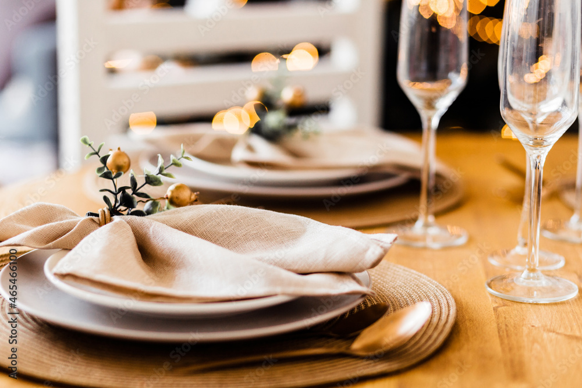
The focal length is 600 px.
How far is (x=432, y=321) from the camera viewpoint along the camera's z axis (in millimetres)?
534

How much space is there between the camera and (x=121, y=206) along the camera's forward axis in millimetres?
612

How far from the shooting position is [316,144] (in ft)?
3.54

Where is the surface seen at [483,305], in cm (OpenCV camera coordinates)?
(19, 11, 59)

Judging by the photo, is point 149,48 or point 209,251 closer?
point 209,251

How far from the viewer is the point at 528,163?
673 millimetres

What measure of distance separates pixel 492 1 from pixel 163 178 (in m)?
2.13

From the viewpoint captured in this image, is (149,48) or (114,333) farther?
(149,48)

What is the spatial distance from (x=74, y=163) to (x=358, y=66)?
1136 mm

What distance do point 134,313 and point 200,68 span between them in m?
2.01

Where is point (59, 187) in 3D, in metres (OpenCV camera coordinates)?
(-0.39, -0.01, 1.01)

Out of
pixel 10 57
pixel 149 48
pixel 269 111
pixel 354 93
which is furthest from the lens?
pixel 10 57

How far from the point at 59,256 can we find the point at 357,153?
61 centimetres

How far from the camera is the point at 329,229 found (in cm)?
56

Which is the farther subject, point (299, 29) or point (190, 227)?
point (299, 29)

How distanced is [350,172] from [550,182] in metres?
0.42

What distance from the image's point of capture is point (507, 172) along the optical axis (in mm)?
1182

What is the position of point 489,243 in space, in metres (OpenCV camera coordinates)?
(0.27, 0.07, 0.81)

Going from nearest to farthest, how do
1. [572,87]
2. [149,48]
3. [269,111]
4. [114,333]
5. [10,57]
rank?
[114,333], [572,87], [269,111], [149,48], [10,57]

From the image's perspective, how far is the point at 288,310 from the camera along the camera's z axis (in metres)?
0.51

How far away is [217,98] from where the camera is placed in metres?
2.23

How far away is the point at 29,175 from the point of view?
10.8 feet

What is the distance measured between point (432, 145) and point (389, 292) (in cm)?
36
